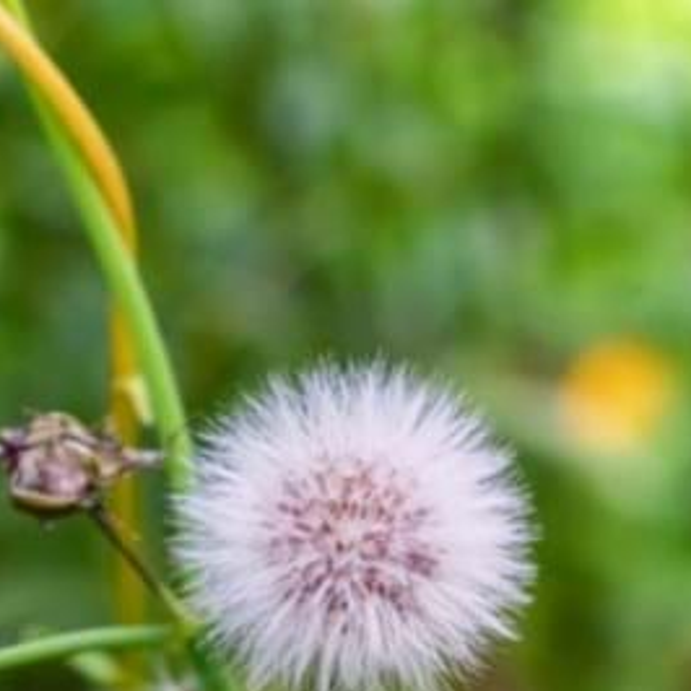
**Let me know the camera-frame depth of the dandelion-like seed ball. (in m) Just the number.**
0.33

